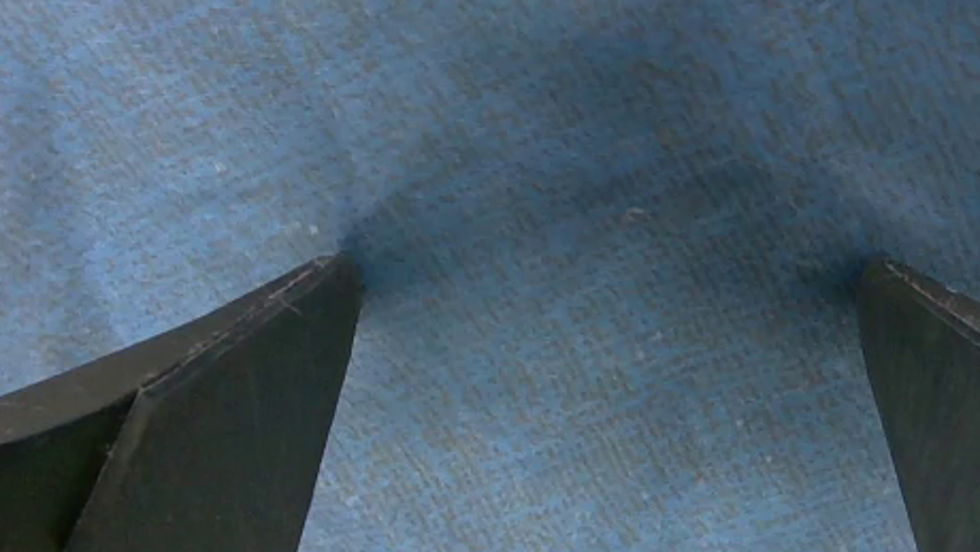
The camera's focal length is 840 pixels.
How far away along the pointing direction is the cloth at pixel (610, 77) from the gripper fingertips? [cm] Return JSON.
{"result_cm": 1.7}
